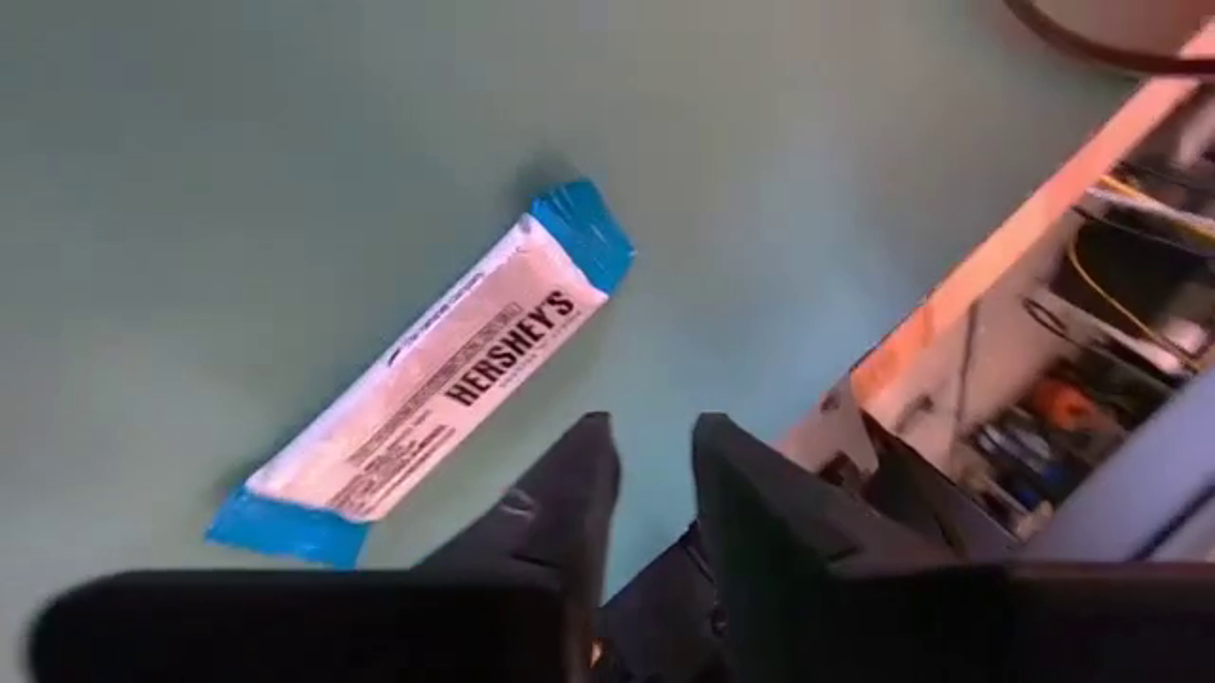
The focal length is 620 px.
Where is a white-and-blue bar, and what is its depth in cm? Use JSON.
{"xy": [428, 389], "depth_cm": 11.7}
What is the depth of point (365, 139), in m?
0.086
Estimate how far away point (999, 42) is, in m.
0.158
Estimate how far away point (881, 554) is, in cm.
6.1
